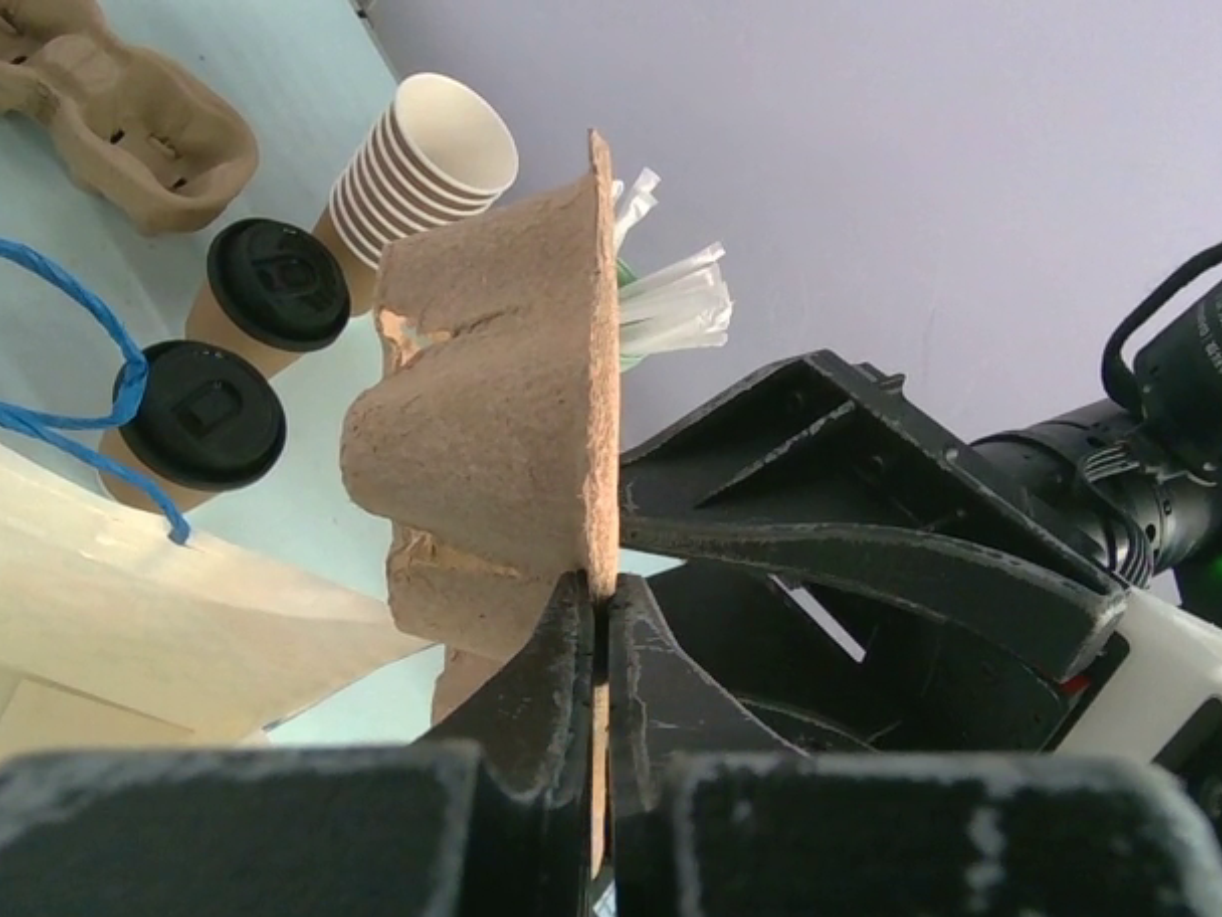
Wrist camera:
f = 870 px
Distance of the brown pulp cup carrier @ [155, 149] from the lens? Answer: Measured from the camera, the brown pulp cup carrier @ [155, 149] is 582 millimeters away.
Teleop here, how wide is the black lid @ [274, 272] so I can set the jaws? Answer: Width-wise, the black lid @ [274, 272] comes in at 90 millimeters.
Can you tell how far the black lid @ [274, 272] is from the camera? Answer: From the viewpoint of this photo, the black lid @ [274, 272] is 523 millimeters away.
